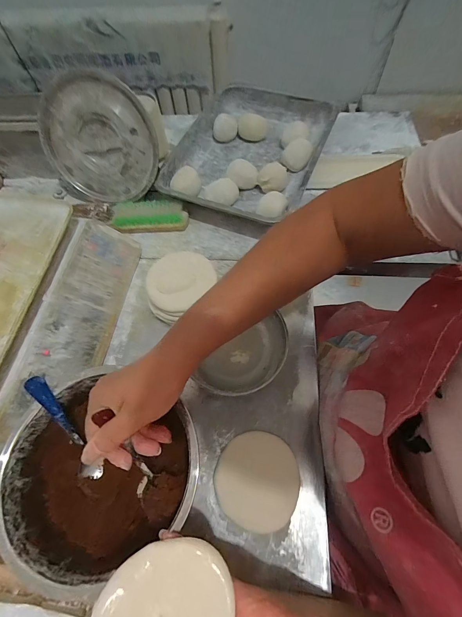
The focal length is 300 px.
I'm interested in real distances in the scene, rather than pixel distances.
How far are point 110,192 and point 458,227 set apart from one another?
0.543 metres

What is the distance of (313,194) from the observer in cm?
56.8

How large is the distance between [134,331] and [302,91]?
4.135ft

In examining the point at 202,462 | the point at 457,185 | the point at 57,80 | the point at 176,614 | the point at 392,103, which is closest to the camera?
the point at 457,185

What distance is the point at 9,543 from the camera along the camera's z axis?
0.895 ft

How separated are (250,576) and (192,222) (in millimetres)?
523

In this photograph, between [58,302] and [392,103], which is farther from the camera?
[392,103]

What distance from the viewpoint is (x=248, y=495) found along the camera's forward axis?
1.201 ft

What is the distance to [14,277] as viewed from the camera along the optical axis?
0.406 metres

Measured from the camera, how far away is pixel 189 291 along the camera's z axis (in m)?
0.428

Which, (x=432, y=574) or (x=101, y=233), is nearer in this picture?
(x=432, y=574)

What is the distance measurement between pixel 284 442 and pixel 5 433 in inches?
13.44

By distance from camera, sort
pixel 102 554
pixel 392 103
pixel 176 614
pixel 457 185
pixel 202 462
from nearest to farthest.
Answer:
pixel 457 185, pixel 176 614, pixel 102 554, pixel 202 462, pixel 392 103

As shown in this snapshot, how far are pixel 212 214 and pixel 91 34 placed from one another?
1.026 meters

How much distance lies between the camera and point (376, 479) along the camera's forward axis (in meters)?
0.273

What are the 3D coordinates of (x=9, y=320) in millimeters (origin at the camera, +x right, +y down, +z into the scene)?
(-278, 16, 376)

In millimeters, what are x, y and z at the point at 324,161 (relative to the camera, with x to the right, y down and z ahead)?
(185, -289, 589)

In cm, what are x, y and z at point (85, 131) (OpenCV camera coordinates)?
(-24.4, -29.6, 50.0)

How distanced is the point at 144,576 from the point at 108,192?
1.837 feet

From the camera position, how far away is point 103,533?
1.089 ft

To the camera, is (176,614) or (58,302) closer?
(176,614)

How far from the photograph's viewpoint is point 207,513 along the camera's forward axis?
1.193ft

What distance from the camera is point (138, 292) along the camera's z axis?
49.8 cm
